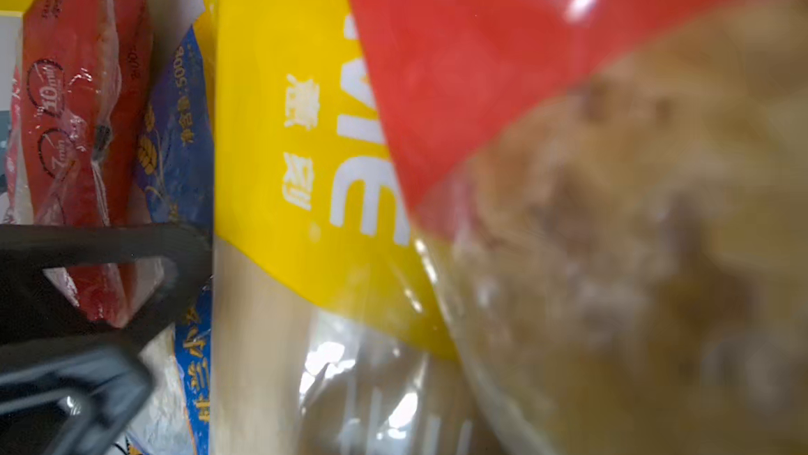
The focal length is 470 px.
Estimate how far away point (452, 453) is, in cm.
7.7
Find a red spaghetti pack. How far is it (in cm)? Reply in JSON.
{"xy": [79, 91], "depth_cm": 19.0}
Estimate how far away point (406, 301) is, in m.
0.077
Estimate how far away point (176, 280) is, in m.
0.153
